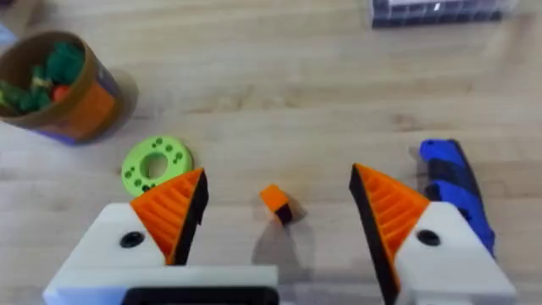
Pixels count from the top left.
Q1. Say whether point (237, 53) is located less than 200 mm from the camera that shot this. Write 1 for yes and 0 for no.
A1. 0

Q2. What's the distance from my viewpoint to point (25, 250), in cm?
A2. 39.5 cm

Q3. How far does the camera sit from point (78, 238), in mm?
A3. 393 mm

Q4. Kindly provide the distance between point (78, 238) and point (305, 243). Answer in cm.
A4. 28.7 cm

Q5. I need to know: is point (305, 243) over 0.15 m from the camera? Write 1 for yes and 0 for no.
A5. 1

